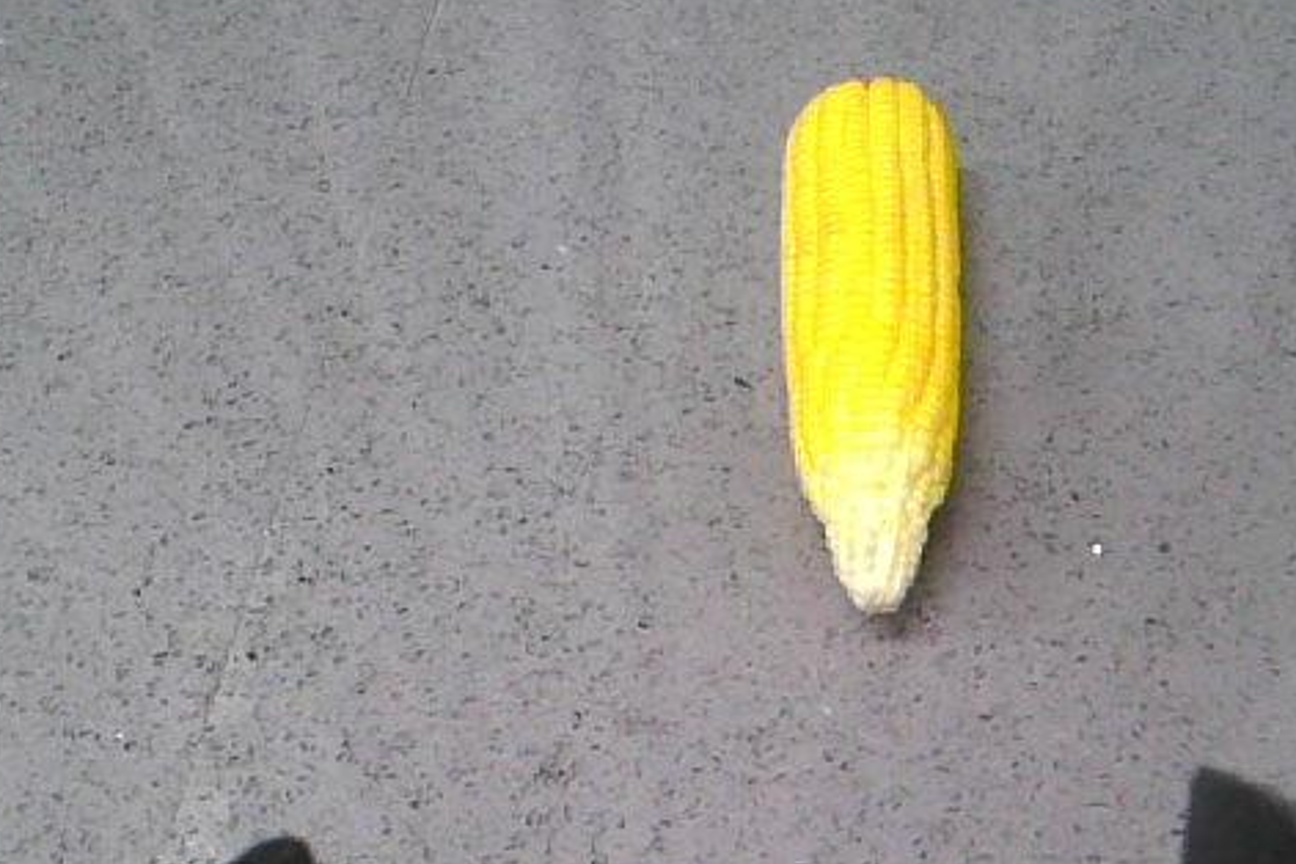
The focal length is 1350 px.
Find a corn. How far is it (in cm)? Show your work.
Position in the image: (873, 312)
Edge pixels: (782, 346), (964, 346)
Size in the image = 964 - 782 = 182 px
Physical size: about 4.7 cm
Depth = focal length * physical size / size in the image = 1350 * 4.7 / 182 = 34.9 cm
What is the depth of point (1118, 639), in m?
0.34
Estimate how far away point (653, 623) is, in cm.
34.1
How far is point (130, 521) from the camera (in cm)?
36.1
